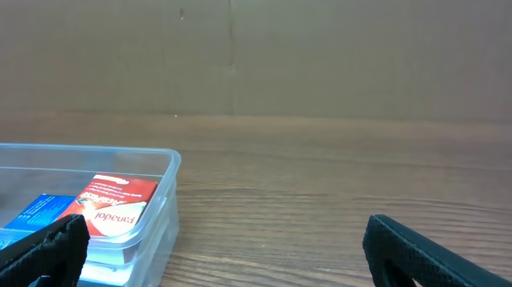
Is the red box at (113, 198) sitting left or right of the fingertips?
left

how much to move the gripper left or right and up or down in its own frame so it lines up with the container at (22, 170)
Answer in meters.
left: 0.260, then down: 0.139

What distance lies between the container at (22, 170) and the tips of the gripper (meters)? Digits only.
0.381

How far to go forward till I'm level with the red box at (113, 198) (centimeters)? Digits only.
16.2

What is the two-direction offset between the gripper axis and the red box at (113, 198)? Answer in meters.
left: 0.110, then down: 0.118

